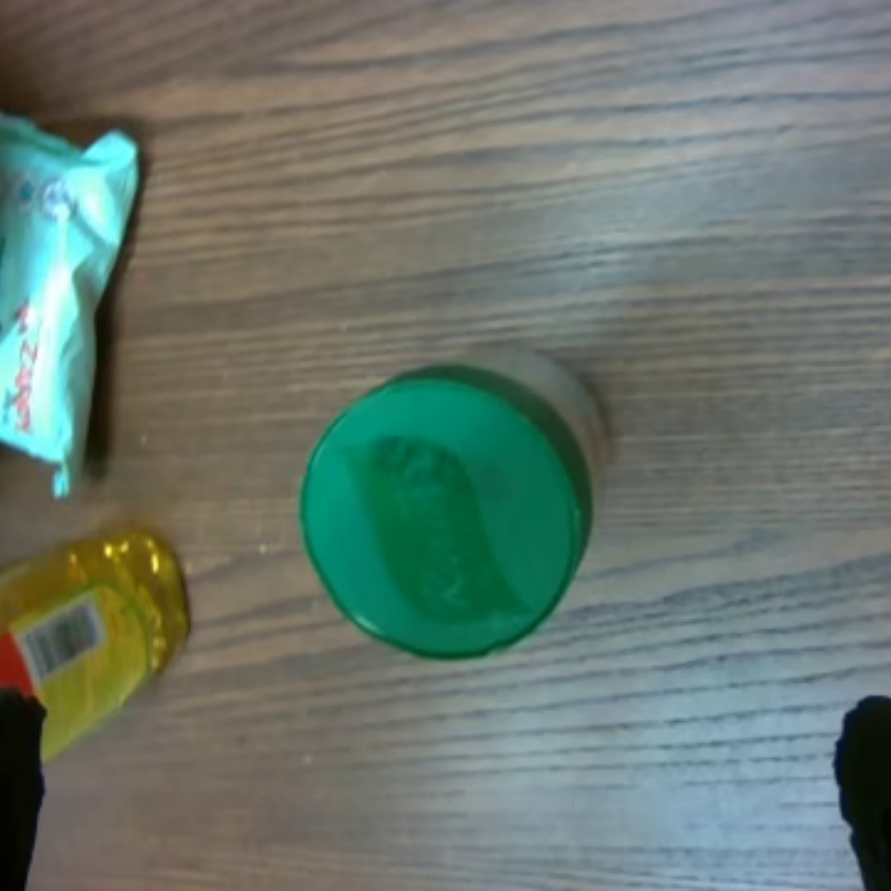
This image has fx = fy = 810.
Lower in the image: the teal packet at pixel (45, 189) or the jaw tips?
the jaw tips
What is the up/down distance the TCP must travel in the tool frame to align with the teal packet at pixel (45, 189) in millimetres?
up: 39 mm
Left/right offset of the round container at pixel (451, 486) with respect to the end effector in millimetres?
left: 2 mm
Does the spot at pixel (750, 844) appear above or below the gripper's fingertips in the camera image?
below
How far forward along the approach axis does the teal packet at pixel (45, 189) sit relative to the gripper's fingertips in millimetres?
192 mm
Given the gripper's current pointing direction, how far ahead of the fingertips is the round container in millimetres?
84 mm
